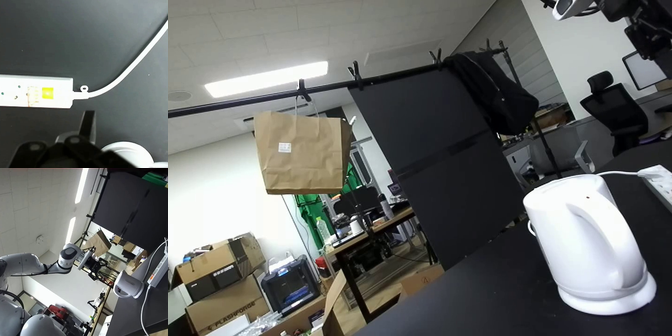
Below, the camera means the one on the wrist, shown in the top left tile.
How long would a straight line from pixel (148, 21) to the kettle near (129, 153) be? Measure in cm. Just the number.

25.5

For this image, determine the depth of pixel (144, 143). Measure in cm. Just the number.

44.6

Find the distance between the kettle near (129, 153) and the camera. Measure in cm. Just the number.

43.1

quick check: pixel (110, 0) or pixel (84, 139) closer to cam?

pixel (84, 139)

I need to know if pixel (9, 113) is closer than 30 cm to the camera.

no

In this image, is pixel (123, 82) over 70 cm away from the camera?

no

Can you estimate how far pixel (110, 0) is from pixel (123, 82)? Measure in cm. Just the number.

14.9

